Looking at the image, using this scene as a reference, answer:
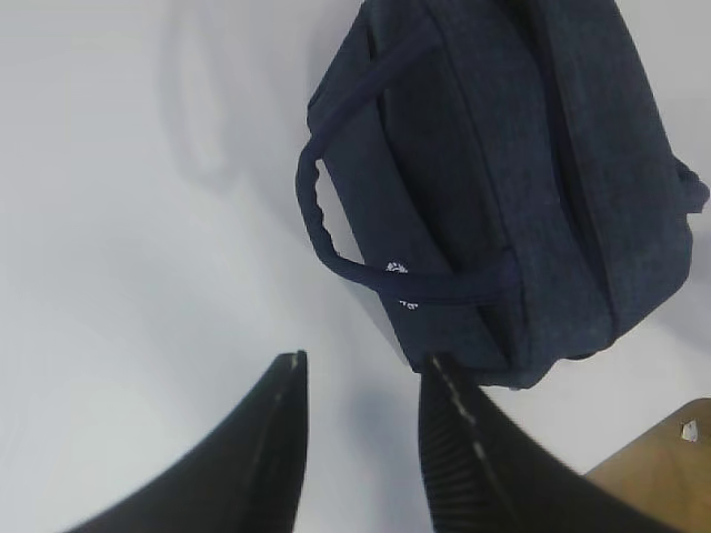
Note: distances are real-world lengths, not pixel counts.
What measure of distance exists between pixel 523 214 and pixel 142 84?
12.15 inches

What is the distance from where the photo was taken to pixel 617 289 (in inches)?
8.79

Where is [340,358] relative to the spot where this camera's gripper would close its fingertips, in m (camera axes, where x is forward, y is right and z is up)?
(0.285, -0.013, -0.050)

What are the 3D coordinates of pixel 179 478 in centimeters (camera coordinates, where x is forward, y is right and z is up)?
(7.2, -2.3, -3.0)

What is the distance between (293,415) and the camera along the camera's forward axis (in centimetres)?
9.5

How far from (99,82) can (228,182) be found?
0.373ft

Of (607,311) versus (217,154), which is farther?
(217,154)

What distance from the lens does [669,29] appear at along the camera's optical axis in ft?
1.705

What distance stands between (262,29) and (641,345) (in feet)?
1.338

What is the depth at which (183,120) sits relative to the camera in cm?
40.4

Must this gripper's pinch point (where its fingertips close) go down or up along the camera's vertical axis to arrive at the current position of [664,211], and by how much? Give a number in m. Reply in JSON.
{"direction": "up", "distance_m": 0.047}

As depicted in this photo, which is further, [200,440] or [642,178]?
[200,440]

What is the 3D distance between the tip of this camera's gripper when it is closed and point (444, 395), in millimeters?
29

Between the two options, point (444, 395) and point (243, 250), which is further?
point (243, 250)

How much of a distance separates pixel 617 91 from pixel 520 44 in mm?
48

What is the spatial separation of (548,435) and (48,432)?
36.1cm

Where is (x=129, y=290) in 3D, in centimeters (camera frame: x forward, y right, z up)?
(37.8, -15.6, -2.9)

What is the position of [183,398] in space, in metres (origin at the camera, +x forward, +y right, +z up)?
(0.376, -0.118, -0.103)

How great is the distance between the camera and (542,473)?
0.243ft

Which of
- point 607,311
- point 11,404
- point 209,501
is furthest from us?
point 11,404

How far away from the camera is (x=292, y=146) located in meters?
0.419

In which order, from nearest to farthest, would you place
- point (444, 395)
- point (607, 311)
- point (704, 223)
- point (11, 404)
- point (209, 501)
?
point (209, 501)
point (444, 395)
point (607, 311)
point (11, 404)
point (704, 223)

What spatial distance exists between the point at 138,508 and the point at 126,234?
13.70 inches

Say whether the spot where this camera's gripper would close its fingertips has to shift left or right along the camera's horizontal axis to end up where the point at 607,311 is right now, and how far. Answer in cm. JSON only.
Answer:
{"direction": "right", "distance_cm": 10.1}

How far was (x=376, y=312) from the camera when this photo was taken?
0.417 m

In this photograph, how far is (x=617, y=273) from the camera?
223 mm

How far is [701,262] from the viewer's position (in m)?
0.500
